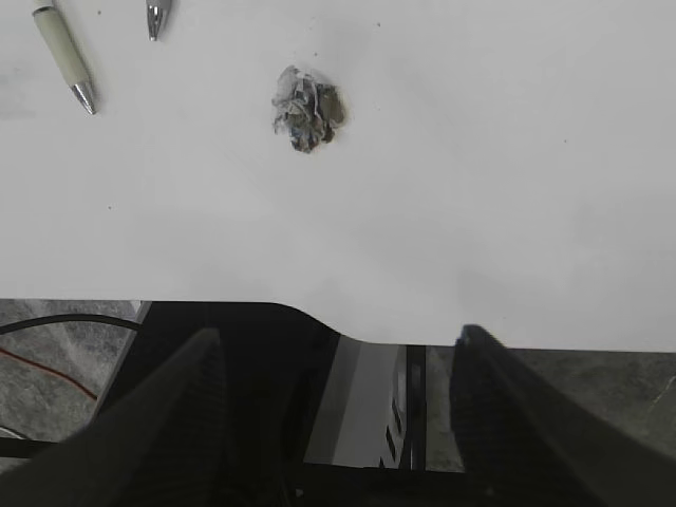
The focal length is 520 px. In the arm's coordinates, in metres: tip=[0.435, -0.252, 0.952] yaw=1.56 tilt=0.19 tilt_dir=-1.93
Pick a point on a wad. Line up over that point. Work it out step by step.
Wad: pixel (307, 109)
Spot straight below the gripper: (385, 173)
Offset right in the image ≈ -0.036 m
Offset up in the image ≈ 0.035 m
Image right, in the arm's axes = (cos(yaw), sin(yaw)) = (cos(1.56), sin(1.56)) = (0.011, 1.000)
Image up, in the arm's axes = (-sin(yaw), cos(yaw)) = (-1.000, 0.011)
Move = offset right × image right + offset up × image up = -0.036 × (0.011, 1.000) + 0.035 × (-1.000, 0.011) = (-0.035, -0.036) m
Goal = tip + move = (0.435, -0.252) + (-0.035, -0.036) = (0.400, -0.288) m
Distance to move = √((-0.035)² + (-0.036)²) = 0.050 m
Lined up already (within 0.02 m)? 0.050 ≥ 0.02, so no
